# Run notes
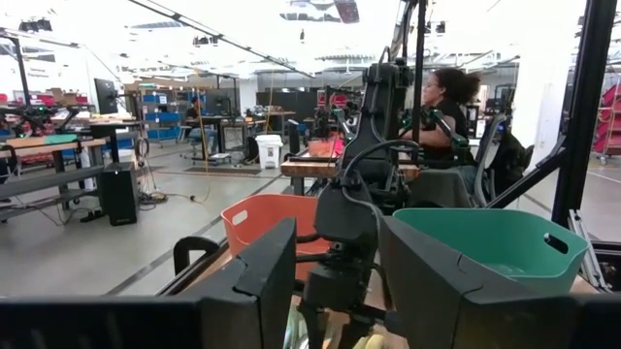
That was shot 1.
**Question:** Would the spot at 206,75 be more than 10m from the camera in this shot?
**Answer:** no

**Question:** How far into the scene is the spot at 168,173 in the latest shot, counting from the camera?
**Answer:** about 5.29m

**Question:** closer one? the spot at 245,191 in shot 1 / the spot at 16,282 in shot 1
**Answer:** the spot at 16,282 in shot 1

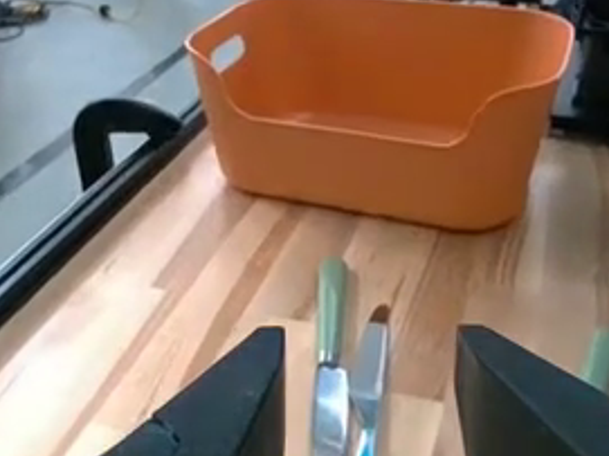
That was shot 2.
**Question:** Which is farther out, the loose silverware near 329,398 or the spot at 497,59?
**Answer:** the spot at 497,59

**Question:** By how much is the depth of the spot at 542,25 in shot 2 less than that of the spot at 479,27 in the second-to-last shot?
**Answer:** 4.49m

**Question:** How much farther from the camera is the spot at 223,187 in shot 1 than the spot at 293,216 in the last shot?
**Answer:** 4.10m

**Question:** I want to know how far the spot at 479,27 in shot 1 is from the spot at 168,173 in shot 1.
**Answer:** about 5.68m

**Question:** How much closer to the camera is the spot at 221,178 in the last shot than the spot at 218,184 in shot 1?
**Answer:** 4.23m

